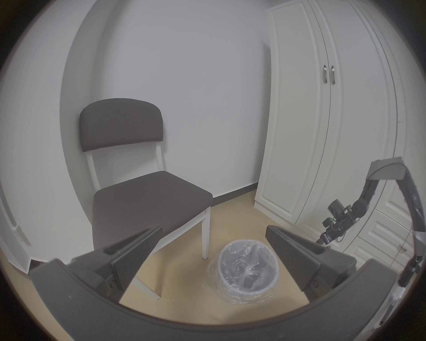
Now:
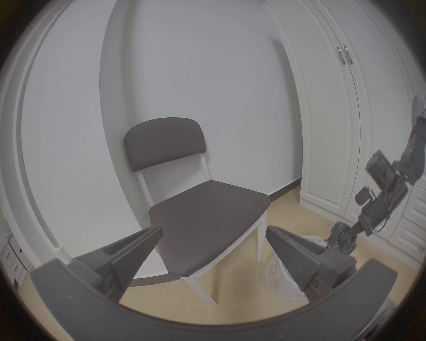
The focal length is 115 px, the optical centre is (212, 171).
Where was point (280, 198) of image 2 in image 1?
[236, 198]
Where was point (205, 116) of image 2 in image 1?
[170, 104]
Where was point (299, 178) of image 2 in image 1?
[256, 183]
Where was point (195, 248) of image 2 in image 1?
[123, 237]
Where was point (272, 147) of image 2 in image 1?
[234, 148]
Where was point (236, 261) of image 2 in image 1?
[182, 256]
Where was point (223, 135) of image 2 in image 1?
[185, 127]
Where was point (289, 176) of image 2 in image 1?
[247, 179]
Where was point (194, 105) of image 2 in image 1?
[161, 90]
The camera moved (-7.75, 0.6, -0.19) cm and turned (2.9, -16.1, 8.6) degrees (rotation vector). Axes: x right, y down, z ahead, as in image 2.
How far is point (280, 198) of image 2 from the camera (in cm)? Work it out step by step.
Match in image 1: (236, 198)
Lens distortion: too large to triangulate
Estimated depth ≈ 102.0 cm
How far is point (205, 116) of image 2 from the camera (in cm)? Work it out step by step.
Match in image 1: (170, 104)
Lens distortion: too large to triangulate
Estimated depth ≈ 62.8 cm
